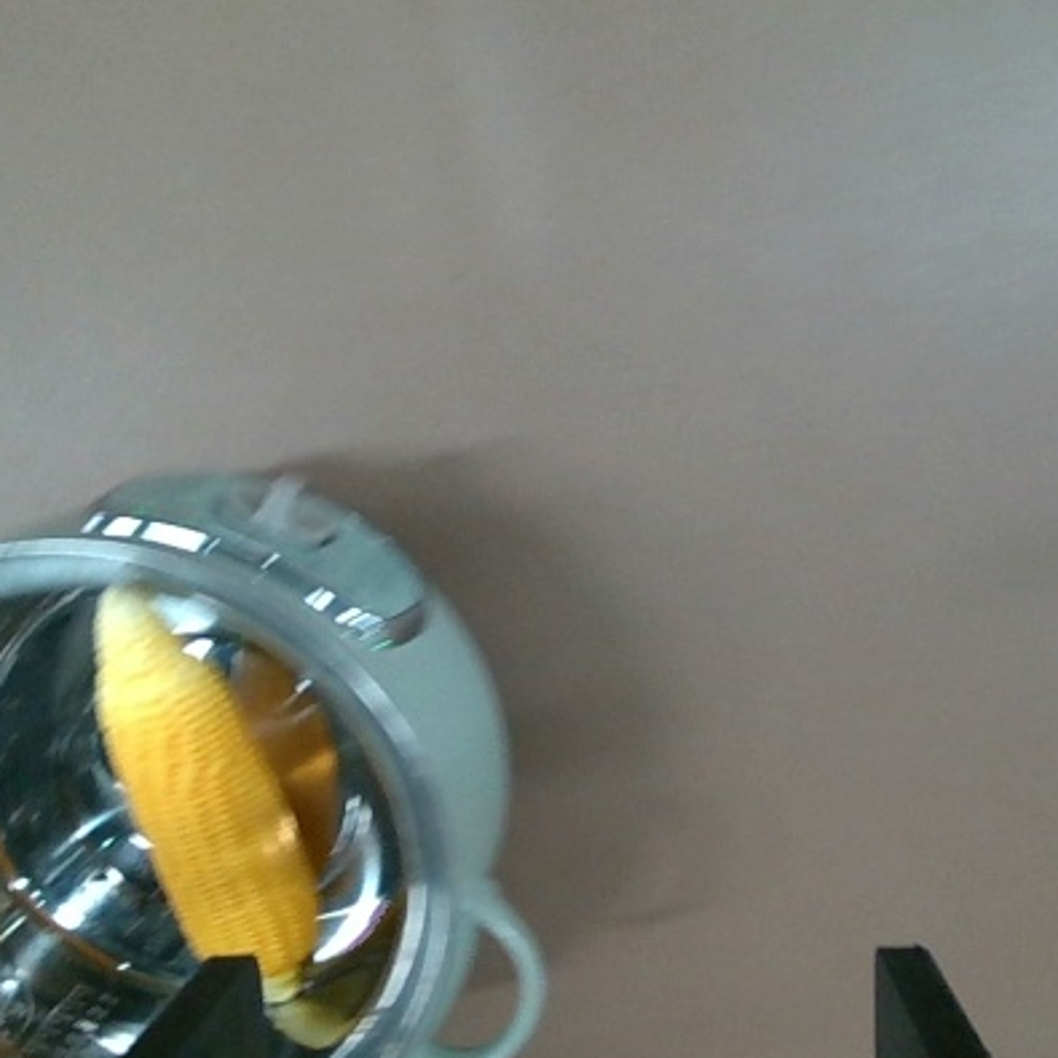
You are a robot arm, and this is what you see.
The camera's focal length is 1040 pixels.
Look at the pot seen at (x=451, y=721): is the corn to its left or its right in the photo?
left

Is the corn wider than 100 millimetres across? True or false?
false

